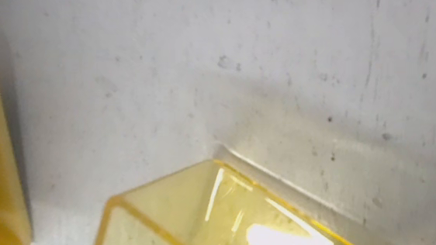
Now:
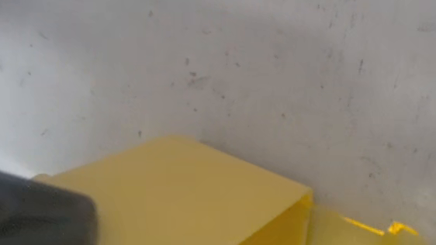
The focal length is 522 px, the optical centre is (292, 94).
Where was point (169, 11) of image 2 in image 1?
out of view
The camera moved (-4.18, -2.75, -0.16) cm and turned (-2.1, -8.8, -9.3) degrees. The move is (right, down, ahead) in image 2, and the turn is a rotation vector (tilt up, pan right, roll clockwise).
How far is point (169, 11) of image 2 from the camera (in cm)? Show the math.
In image 1: out of view, so can't triangulate
Estimated depth ≈ 15.0 cm
